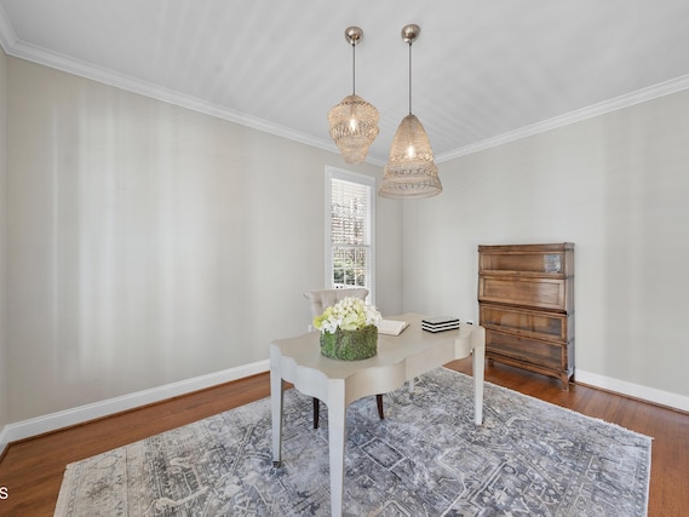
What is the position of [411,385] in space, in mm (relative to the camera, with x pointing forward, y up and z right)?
(2709, -1167, 622)

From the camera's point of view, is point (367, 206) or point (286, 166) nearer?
point (286, 166)

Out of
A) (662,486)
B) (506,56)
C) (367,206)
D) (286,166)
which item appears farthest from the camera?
(367,206)

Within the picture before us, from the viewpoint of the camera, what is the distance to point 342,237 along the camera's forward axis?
402 cm

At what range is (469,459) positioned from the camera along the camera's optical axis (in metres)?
1.80

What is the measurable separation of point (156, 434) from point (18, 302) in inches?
51.6

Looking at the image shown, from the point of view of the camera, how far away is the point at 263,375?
3.22 m

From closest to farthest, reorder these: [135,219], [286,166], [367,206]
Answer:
[135,219] → [286,166] → [367,206]

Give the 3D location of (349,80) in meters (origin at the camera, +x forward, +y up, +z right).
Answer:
(2.49, 1.49, 0.05)

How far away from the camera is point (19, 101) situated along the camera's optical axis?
7.08 ft

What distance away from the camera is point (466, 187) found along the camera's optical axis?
3.88m

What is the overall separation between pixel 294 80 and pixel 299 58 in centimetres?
29

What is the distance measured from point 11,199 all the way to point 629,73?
15.3 feet

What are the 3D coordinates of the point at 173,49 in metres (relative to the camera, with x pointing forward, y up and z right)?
(2.17, 1.49, -1.21)

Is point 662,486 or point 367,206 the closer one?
point 662,486

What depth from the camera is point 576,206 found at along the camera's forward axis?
2.93 metres

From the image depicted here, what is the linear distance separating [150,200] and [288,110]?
1.54 m

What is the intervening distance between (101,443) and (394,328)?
2.15 metres

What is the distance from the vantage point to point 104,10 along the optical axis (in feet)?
6.09

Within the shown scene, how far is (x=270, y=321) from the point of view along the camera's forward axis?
3342 millimetres

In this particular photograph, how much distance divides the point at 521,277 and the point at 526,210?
0.82 m

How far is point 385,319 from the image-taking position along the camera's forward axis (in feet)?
7.89

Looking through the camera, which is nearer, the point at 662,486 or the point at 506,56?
the point at 662,486
